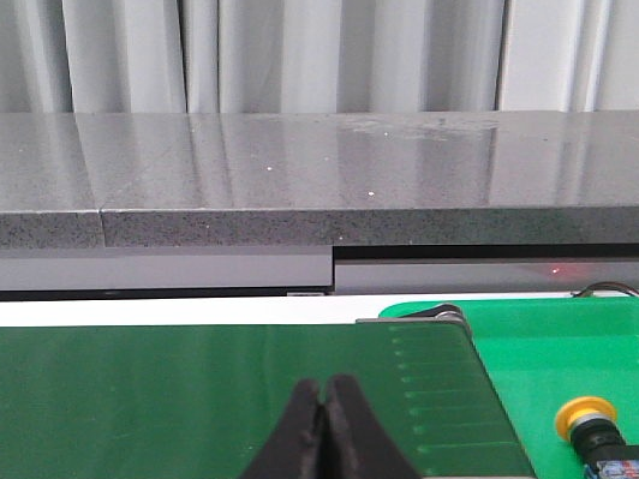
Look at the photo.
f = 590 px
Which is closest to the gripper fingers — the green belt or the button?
the green belt
